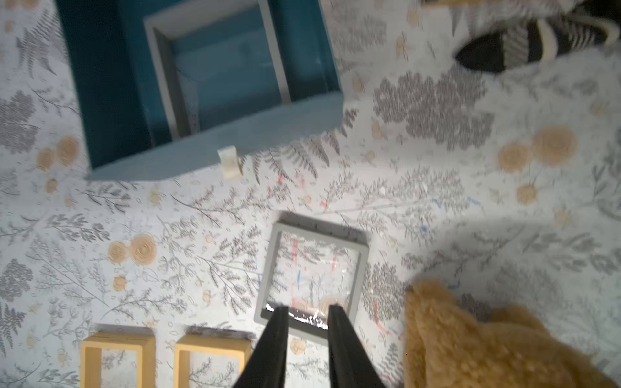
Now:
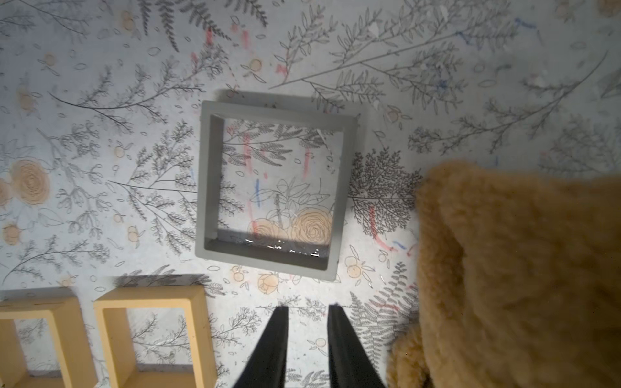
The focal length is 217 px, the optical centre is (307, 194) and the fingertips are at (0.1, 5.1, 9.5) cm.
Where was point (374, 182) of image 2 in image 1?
[378, 284]
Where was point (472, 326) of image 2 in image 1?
out of view
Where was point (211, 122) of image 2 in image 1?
[277, 233]
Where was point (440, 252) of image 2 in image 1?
[417, 345]
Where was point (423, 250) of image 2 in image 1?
[407, 339]
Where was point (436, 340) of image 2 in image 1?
out of view
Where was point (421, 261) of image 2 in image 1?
[406, 347]
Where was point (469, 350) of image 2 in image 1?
out of view
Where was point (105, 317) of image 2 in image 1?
[179, 357]
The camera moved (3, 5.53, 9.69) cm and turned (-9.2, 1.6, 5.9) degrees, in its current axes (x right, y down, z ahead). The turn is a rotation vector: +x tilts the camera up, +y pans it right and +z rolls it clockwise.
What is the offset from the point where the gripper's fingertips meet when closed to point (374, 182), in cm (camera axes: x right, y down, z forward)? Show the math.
In image 1: (378, 284)
Lens distortion: small, but non-square pixels can throw off triangulation
Depth ≈ 16.5 cm
Right of the camera = (x - centre x) × depth / focal length = (374 - 307) × 16.5 / 217 = 5.1 cm
Down from the camera = (y - centre y) × depth / focal length = (182 - 194) × 16.5 / 217 = -0.9 cm
From the fingertips = (right, down, depth) - fingertips = (5.1, -0.9, 16.5) - (0.1, 5.1, 9.5) = (5.0, -6.0, 7.0) cm
Is that point where the fingertips would close? no
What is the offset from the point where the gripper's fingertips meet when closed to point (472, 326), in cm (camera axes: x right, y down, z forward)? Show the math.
In image 1: out of view, so can't triangulate
Depth ≈ 9.3 cm
Right of the camera ≈ 7.1 cm
Down from the camera ≈ 5.3 cm
From the fingertips = (right, down, depth) - fingertips = (7.1, 5.3, 9.3) - (0.1, 5.1, 9.5) = (7.0, 0.2, -0.2) cm
Is that point where the fingertips would close? no
